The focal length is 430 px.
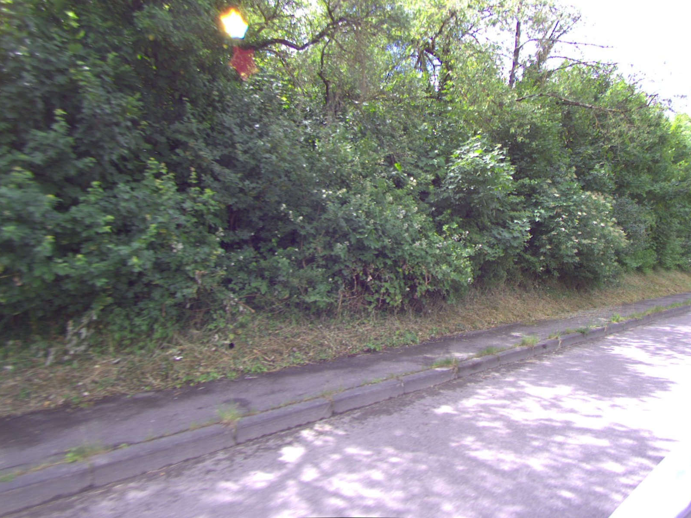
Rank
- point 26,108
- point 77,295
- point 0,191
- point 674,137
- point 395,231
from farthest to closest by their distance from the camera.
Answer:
point 674,137 → point 395,231 → point 77,295 → point 26,108 → point 0,191

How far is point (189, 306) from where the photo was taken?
5670 millimetres

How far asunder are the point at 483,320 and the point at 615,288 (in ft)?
27.8

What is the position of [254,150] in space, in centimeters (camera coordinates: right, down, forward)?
(-129, -147, 606)

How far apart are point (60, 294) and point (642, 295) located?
16.3 meters

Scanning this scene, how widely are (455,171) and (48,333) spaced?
276 inches

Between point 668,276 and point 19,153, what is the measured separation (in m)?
22.9

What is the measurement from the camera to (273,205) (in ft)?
20.2

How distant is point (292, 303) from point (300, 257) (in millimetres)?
697

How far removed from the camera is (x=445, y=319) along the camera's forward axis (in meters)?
8.09

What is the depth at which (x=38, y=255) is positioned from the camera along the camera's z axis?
3768mm

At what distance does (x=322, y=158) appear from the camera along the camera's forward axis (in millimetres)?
6781

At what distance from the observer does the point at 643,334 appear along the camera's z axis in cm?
838

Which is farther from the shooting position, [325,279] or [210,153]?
[325,279]

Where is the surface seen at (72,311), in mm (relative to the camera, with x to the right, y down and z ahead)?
(-3000, 559, 4769)

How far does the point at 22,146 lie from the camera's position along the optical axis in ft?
13.4

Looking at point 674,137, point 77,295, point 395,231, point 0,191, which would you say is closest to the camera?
point 0,191

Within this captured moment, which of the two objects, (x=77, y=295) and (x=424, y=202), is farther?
(x=424, y=202)

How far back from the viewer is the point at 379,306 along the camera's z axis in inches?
299

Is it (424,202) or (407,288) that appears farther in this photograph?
(424,202)

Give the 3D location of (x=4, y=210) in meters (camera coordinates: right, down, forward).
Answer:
(-2.84, -0.39, 3.61)

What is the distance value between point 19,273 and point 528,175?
34.0 ft

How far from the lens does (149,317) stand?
4793mm
